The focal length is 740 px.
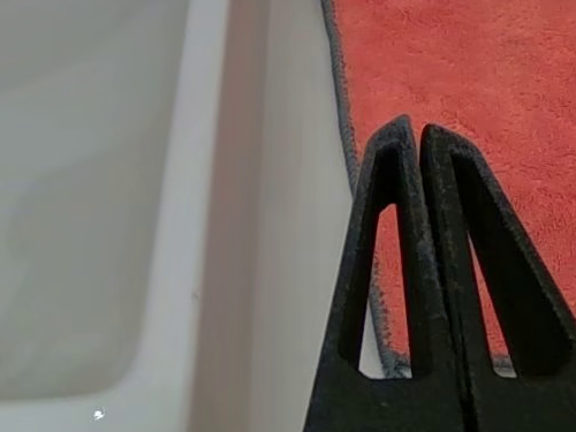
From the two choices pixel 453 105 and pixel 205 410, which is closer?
pixel 205 410

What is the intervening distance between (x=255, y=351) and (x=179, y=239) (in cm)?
6.0

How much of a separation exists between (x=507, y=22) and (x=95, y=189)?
187 mm

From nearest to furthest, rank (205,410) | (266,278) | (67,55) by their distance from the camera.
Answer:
(205,410)
(266,278)
(67,55)

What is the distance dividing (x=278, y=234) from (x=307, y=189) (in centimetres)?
2.1

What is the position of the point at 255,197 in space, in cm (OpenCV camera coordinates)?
(-1.1, -0.7, 27.8)

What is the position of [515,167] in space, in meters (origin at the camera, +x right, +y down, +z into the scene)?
(0.085, -0.018, 0.267)

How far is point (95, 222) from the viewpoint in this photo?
0.32 m

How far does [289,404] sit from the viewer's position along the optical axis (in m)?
0.25

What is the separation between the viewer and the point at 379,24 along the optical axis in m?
0.31

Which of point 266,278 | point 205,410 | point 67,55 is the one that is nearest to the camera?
point 205,410

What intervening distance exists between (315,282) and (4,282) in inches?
5.31

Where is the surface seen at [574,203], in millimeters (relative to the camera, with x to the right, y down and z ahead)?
(104, -4, 259)

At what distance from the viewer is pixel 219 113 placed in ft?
0.79

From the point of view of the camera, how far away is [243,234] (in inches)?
10.24

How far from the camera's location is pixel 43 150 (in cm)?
34.8

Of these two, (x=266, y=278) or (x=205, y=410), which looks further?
(x=266, y=278)

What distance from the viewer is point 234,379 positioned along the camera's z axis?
234 millimetres

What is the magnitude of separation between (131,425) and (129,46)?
207mm

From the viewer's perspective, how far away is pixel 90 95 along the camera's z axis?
1.157ft

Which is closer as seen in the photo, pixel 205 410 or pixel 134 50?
pixel 205 410

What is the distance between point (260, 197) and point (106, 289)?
0.07 metres

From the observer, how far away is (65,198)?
0.33m
